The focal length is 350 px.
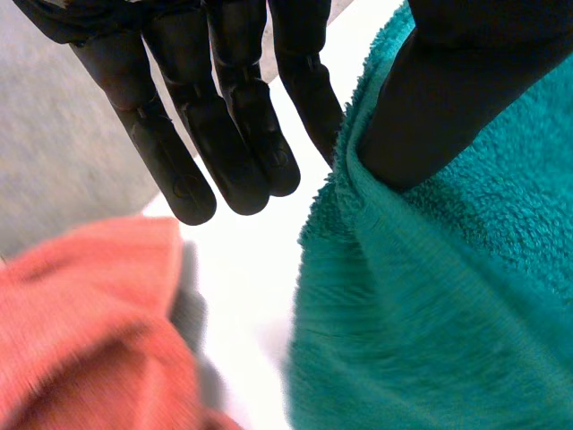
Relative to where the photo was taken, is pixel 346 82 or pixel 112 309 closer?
pixel 112 309

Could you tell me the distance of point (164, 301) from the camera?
27.7cm

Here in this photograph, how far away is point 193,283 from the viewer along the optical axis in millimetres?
376

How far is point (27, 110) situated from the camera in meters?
0.510

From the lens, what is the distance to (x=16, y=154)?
516 millimetres

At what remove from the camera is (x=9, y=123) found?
1.648 ft

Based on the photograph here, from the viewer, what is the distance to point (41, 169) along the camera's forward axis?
538 mm

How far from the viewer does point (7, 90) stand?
49.3 centimetres

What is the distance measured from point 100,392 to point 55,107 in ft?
1.593

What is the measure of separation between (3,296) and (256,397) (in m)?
0.177

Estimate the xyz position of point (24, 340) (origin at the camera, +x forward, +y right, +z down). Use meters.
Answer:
(0.190, -0.143, 0.067)

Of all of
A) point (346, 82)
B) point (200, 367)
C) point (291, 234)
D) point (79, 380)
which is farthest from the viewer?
point (346, 82)

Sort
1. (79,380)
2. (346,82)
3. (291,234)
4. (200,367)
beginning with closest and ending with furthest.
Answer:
(79,380) < (200,367) < (291,234) < (346,82)

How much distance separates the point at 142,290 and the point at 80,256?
75 millimetres

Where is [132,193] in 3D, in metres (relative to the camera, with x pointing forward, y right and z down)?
(0.620, -0.275, -0.044)

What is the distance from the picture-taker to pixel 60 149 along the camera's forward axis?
1.786 ft

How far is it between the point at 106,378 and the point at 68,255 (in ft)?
0.447

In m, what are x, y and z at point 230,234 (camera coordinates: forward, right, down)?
(0.402, -0.065, 0.019)

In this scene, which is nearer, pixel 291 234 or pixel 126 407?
pixel 126 407

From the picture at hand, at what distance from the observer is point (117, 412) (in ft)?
0.673

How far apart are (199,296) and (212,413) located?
0.430ft

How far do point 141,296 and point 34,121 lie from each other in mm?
414

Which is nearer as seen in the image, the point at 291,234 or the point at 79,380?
the point at 79,380
